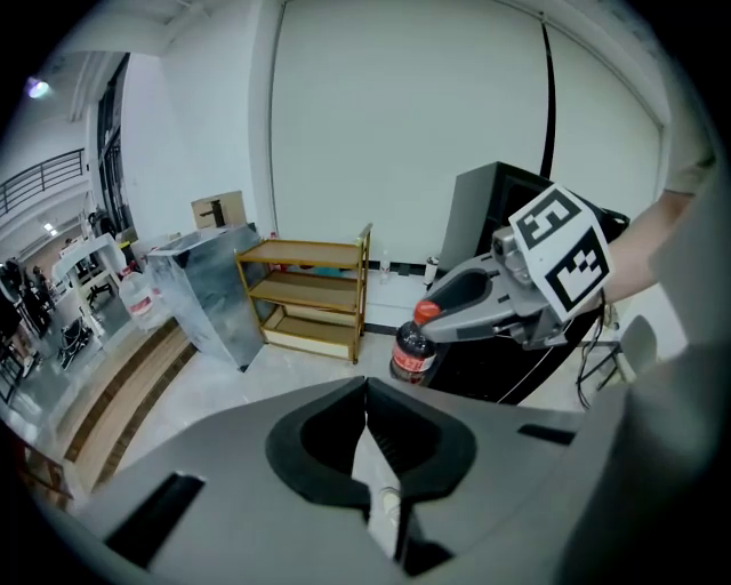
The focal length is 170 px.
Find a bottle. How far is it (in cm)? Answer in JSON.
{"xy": [415, 352], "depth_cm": 19.6}
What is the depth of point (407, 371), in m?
0.211
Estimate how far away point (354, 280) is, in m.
1.110
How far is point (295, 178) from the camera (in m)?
0.964
